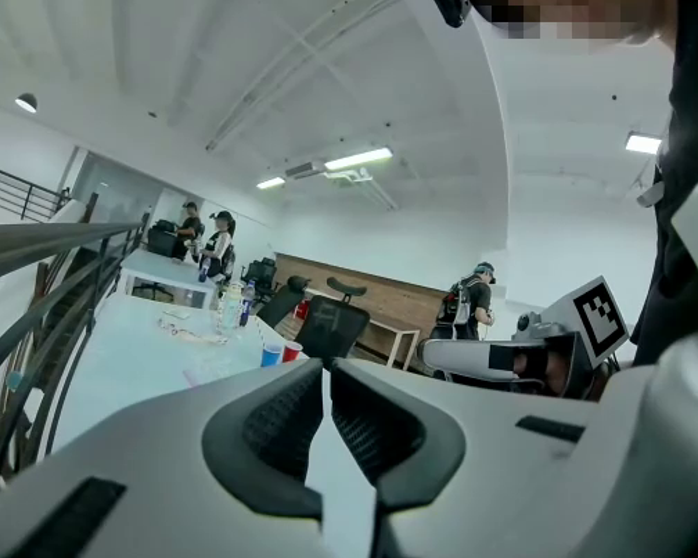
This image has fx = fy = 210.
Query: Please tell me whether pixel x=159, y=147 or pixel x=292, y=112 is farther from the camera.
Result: From the camera's viewpoint, the farther of pixel x=159, y=147 and pixel x=292, y=112 is pixel x=159, y=147.
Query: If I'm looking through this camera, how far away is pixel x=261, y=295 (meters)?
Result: Seen from the camera, pixel x=261, y=295 lies at a depth of 5.23 metres.
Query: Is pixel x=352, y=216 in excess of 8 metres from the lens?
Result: No.
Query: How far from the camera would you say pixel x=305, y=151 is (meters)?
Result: The range from the camera to pixel x=305, y=151 is 3.87 metres.
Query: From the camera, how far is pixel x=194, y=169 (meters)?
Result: The scene depth at pixel x=194, y=169 is 4.17 metres.
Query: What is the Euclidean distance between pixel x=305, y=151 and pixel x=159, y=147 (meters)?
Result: Pixel x=305, y=151 and pixel x=159, y=147 are 3.79 metres apart.
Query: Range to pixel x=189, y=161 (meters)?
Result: Relative to the camera, pixel x=189, y=161 sits at a depth of 4.00 metres.
